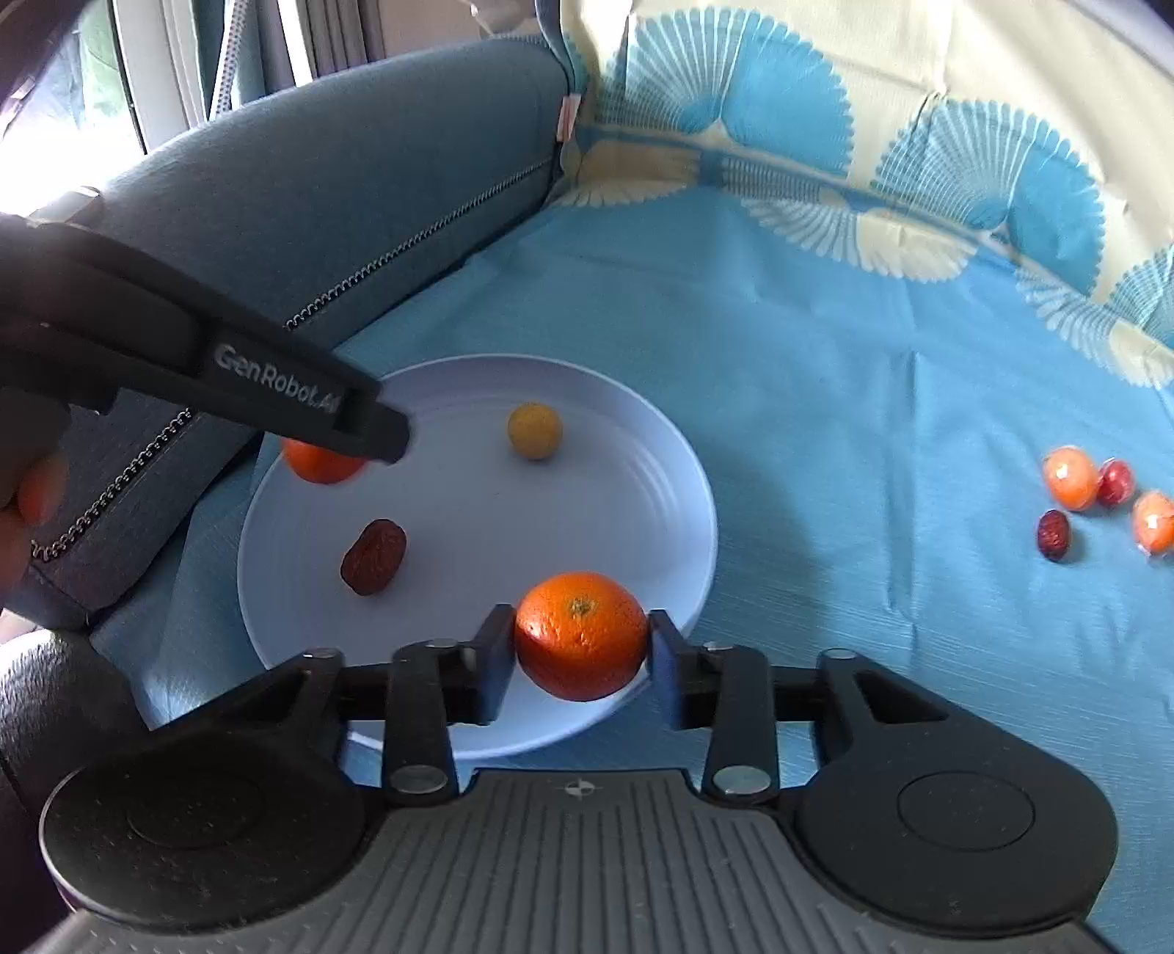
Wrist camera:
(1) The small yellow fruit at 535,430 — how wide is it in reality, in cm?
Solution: 2.7 cm
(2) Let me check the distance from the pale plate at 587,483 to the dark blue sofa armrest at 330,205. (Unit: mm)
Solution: 238 mm
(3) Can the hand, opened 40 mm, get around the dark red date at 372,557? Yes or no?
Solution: yes
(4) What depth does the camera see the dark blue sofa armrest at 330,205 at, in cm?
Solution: 28.2 cm
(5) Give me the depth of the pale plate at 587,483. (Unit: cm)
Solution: 24.7 cm
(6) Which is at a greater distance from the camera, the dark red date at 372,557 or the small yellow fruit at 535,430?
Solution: the small yellow fruit
